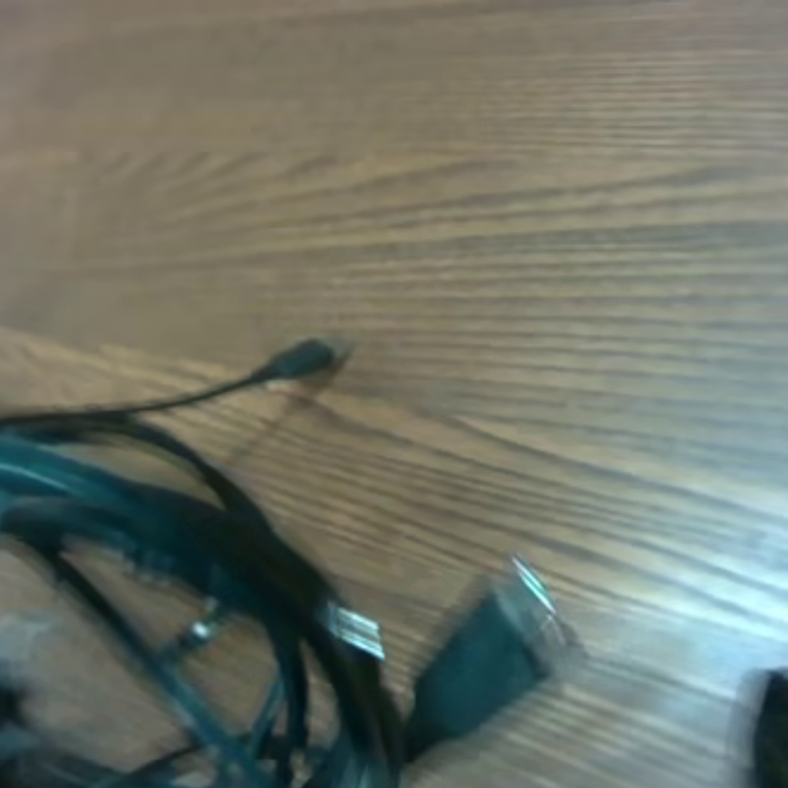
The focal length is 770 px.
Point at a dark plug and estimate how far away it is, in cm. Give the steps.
Position in the image: (506, 649)
Edge pixels: (446, 644), (515, 701)
Apparent span = √((515 − 446)² + (701 − 644)²) = 89 px
True span ≈ 1.5 cm
Distance from the camera = focal length × true span ÷ apparent span = 770 × 1.5 ÷ 89 = 13.0 cm
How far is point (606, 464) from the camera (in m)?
0.279
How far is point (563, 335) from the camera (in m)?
0.301
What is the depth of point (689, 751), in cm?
24.0
